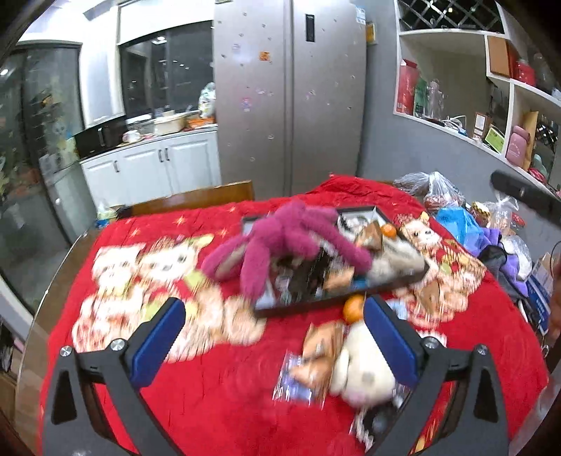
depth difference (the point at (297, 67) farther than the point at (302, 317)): 62.5 cm
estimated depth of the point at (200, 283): 33.5 cm
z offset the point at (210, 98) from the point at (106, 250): 99.1 cm
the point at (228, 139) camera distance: 112.3 cm
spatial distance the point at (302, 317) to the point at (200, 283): 17.3 cm
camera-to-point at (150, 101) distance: 152.2 cm
